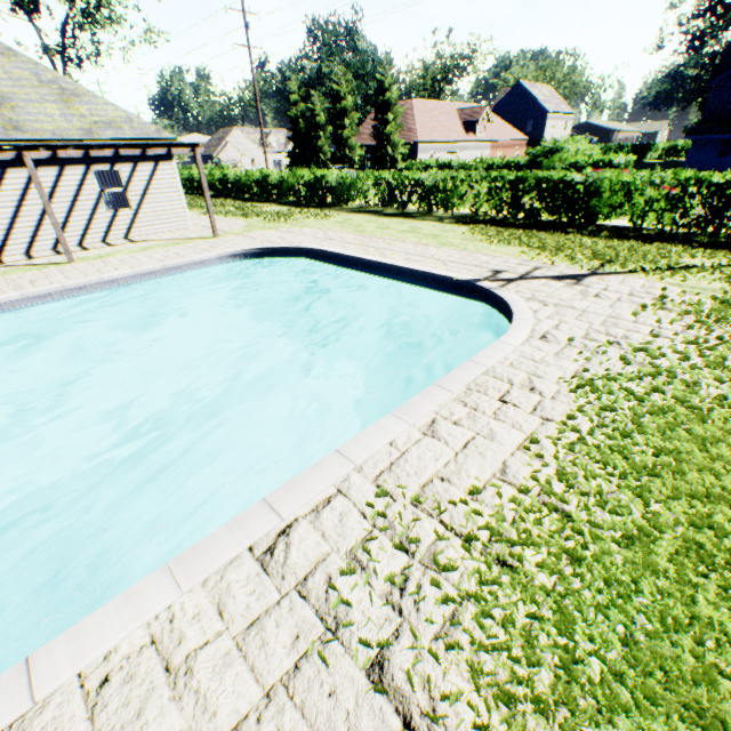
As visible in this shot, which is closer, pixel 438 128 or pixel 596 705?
pixel 596 705

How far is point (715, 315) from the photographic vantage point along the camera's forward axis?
20.3 ft

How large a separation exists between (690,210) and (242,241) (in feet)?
47.3

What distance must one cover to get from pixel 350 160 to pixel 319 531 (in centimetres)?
4625

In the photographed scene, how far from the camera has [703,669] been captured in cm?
208

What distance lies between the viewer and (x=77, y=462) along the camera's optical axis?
749cm

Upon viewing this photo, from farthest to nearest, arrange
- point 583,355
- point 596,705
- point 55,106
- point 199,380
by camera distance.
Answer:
point 55,106 > point 199,380 > point 583,355 > point 596,705

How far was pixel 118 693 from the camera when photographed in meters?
2.11

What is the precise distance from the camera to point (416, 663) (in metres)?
2.18

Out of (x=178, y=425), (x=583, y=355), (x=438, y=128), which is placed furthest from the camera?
(x=438, y=128)

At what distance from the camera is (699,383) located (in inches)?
178

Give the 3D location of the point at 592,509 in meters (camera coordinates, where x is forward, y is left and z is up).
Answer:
(3.05, -1.89, -1.21)

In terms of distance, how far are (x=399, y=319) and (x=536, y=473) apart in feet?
24.6

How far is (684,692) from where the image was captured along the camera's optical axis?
1.99m

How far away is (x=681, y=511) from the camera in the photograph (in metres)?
2.98

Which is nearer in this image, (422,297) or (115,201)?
(422,297)

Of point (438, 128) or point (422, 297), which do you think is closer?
point (422, 297)

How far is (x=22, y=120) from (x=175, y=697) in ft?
58.0

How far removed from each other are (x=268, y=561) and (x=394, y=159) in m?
41.7

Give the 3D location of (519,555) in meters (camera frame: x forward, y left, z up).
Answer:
(2.70, -1.14, -1.41)

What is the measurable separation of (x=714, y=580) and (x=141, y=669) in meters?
3.76

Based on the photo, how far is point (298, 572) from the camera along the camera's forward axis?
2688 mm

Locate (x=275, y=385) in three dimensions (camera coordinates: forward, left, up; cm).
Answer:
(1019, 250, -56)
